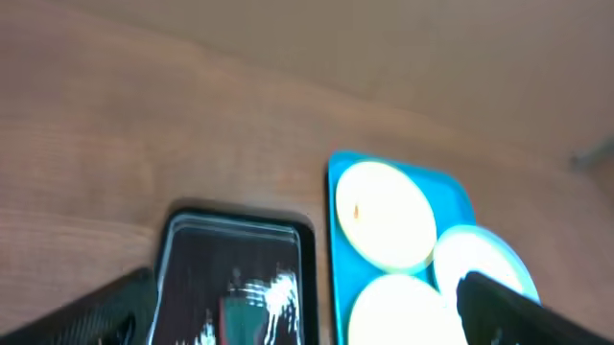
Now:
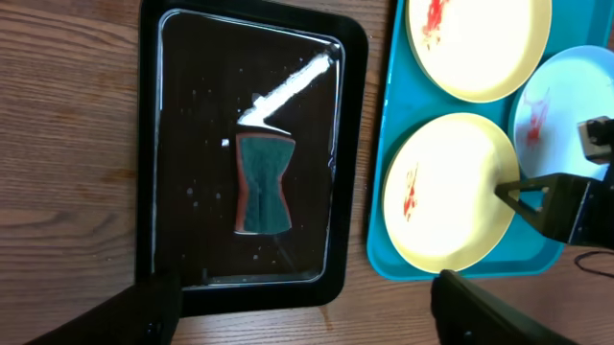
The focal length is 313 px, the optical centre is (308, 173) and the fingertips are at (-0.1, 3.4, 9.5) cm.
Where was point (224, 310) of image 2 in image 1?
out of view
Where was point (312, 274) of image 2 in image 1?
out of view
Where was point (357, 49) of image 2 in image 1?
[307, 233]
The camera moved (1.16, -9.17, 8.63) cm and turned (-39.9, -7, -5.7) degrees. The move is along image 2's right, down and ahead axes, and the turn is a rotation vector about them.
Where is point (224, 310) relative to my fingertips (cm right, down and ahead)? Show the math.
Match in image 1: out of view, so can't triangulate
Estimated depth ~ 30.1 cm
Right of the camera ~ -8.2 cm
Down from the camera ~ 13.4 cm
From the fingertips = (right, down, depth) - fingertips = (-8.2, 13.4, 30.1) - (-0.1, 3.4, 9.5) = (-8.1, 10.0, 20.6) cm
Is that point where the fingertips would close? no
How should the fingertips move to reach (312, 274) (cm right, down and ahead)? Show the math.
Match in image 1: out of view, so can't triangulate
Estimated depth ~ 33.7 cm
Right of the camera = (x - centre x) * depth / focal length = (312 - 308) * 33.7 / 313 = 0.4 cm
Down from the camera = (y - centre y) * depth / focal length = (274 - 173) * 33.7 / 313 = 10.9 cm
From the fingertips = (right, down, depth) - fingertips = (0.4, 10.9, 33.7) - (-0.1, 3.4, 9.5) = (0.5, 7.5, 24.2) cm
Is that point where the fingertips would close? no
